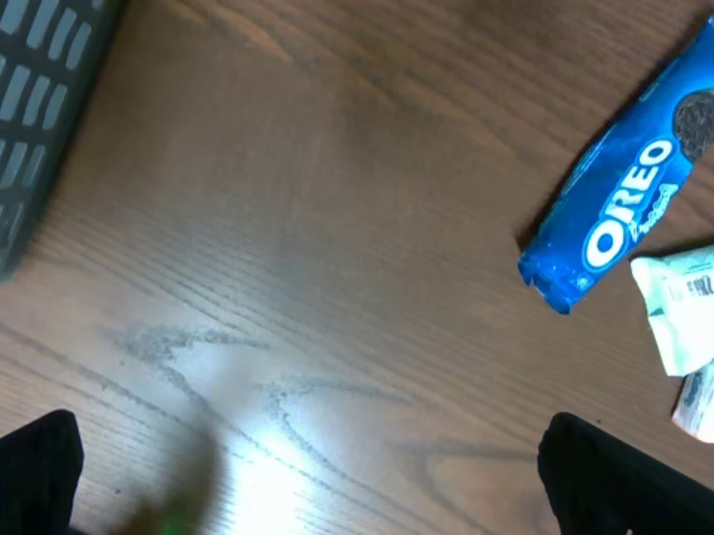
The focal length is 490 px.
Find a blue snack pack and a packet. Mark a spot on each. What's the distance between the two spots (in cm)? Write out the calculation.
Blue snack pack: at (628, 176), depth: about 29.1 cm
Packet: at (708, 287), depth: about 31.7 cm
Offset in the image plane: about 9.9 cm
Depth offset = 31.7 - 29.1 = 2.6 cm
Straight-line distance = sqrt(offset in the image plane^2 + depth offset^2) = sqrt(9.9^2 + 2.6^2) = 10.2 cm
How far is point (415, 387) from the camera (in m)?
0.34
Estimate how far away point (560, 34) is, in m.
0.31
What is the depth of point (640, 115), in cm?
29.4
